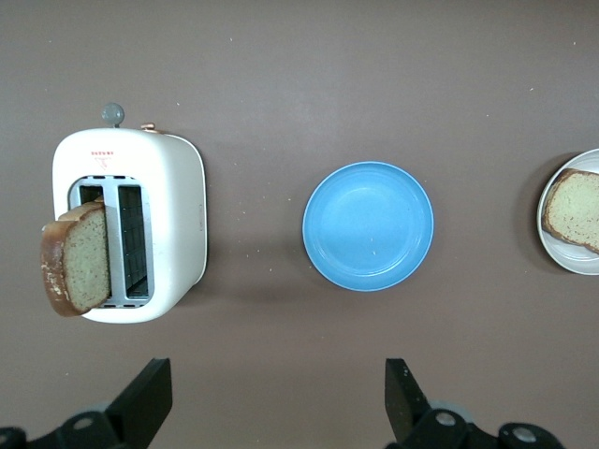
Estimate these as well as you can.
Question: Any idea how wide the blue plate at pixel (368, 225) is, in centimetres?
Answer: 20.1 cm.

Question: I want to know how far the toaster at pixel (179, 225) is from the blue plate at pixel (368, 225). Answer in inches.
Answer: 11.1 in.

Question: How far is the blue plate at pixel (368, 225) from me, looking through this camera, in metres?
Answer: 0.563 m.

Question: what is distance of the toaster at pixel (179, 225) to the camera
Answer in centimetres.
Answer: 42.2 cm.

